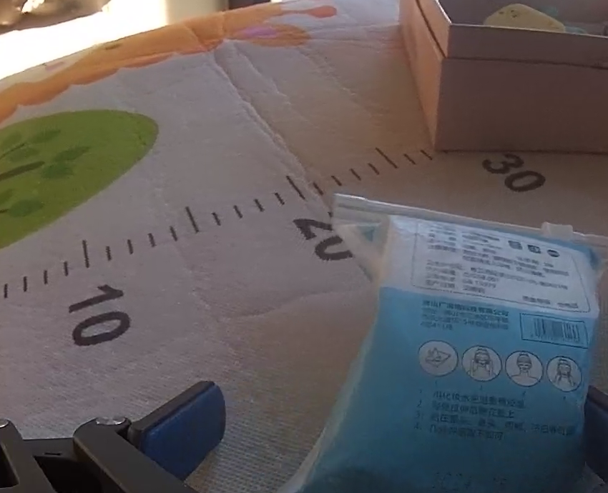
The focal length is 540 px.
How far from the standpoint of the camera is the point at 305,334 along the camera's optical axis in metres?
0.185

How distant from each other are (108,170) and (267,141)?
88 mm

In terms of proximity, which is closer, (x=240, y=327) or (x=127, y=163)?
(x=240, y=327)

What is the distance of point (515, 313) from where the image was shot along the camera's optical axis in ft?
0.407

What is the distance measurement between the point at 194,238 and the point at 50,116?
7.20 inches

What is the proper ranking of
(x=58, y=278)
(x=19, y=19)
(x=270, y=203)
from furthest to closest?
(x=19, y=19)
(x=270, y=203)
(x=58, y=278)

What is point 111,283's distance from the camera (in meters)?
0.209

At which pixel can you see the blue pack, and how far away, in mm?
[463, 359], 114 mm

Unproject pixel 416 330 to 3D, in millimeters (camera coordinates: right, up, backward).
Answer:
(25, -19, -119)

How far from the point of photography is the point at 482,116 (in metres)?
0.247

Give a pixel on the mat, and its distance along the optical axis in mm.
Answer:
(219, 231), 230 mm

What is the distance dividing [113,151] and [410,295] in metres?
0.219

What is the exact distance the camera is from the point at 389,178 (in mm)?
250

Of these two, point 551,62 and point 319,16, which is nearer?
point 551,62

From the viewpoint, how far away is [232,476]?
14.6cm

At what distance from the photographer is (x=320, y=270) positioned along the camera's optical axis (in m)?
0.208

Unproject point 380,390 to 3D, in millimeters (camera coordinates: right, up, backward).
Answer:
(16, -31, -112)

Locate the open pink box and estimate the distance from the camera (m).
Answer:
(584,81), 0.228 m

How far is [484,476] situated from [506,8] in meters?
0.318

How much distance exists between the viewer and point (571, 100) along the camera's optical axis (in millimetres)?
235
